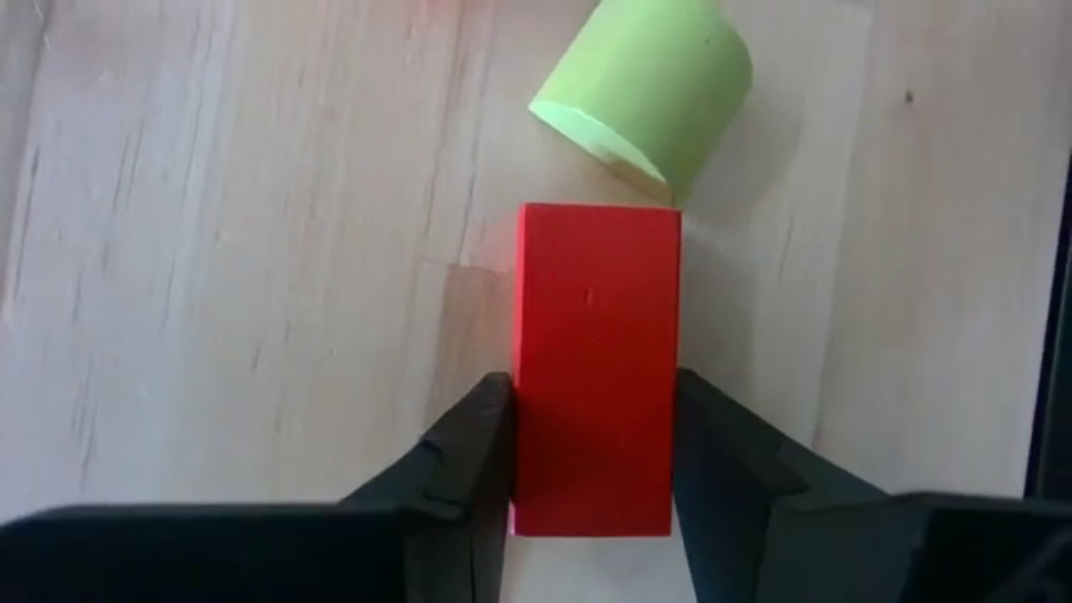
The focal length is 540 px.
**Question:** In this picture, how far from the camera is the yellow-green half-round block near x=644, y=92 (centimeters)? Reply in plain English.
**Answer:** Roughly 9.6 cm from the viewpoint.

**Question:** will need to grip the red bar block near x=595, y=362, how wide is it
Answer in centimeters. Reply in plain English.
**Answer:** Approximately 2.8 cm.

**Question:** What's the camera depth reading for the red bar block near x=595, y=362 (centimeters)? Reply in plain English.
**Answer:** About 9.2 cm from the camera.

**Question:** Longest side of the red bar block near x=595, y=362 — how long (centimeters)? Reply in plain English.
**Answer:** 5.6 cm.

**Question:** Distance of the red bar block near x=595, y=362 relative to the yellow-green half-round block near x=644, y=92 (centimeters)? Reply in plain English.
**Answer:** Roughly 4.8 cm.

